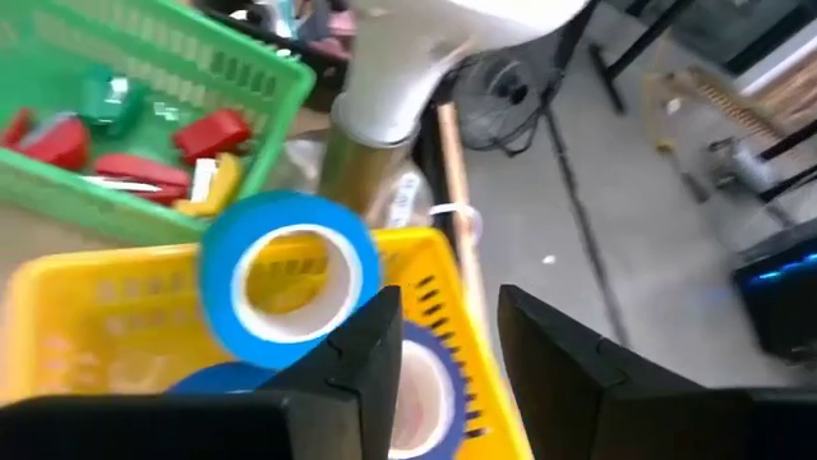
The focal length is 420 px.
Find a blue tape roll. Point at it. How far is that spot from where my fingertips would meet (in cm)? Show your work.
Where the fingertips would meet: pixel (458, 302), depth: about 10.9 cm
Blue tape roll: pixel (268, 339), depth: about 13.5 cm
Ahead = object depth - fingertip depth = 13.5 - 10.9 = 2.6 cm
Right of the fingertips: about -5.9 cm
Down from the fingertips: about 1.7 cm
Total distance = sqrt(ahead^2 + right^2 + down^2) = sqrt(2.6^2 + (-5.9)^2 + 1.7^2) = 6.7 cm
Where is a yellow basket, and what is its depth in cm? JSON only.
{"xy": [106, 327], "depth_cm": 15.4}
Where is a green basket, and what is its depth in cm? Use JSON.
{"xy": [208, 70], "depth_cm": 22.4}
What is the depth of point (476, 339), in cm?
17.4
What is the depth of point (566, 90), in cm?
272.7
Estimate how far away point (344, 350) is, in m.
0.07
